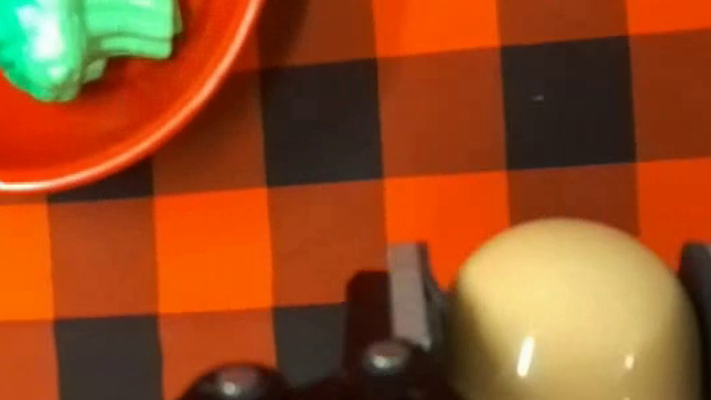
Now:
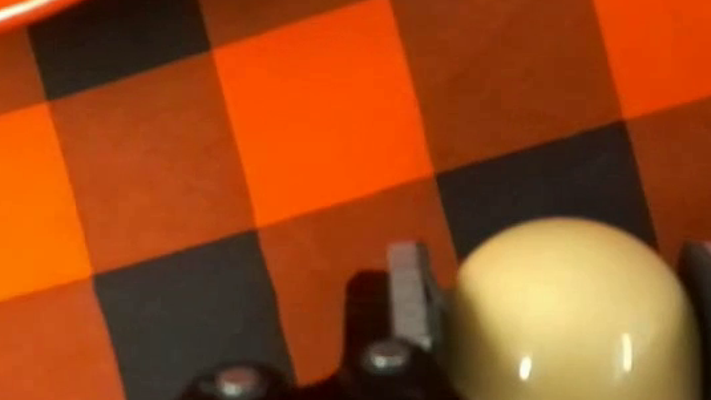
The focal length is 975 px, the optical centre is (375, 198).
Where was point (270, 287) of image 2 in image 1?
[161, 350]
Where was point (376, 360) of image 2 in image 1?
on the gripper
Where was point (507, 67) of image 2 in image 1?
[328, 249]
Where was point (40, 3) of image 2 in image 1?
[46, 185]
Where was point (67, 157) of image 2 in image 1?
[53, 240]
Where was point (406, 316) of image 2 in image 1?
on the gripper
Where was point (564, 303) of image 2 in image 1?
moved
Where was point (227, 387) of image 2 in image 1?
on the gripper
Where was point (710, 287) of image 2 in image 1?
on the gripper
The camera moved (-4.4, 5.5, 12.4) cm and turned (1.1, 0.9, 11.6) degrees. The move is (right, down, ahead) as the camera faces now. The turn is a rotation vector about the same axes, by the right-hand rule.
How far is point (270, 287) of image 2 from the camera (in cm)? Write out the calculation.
In image 1: (161, 350)
Lens distortion: small
Without the rotation = (161, 350) rotated by (-1.1, -0.9, -11.6) degrees = (181, 411)
Disparity in y = 411 - 287 = 124 px
Pixels from centre = 411 - 198 = 213 px
Depth = (focal length * move down - pixels from centre * move ahead) / disparity = (975 * 5.5 - 213 * 12.4) / 124 = (5362.5 - 2641.2) / 124 = 2721.3 / 124 = 21.9 cm
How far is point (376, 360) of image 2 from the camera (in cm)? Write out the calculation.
In image 1: it moves with the camera, so can't triangulate
Estimated depth ≈ 12.4 cm
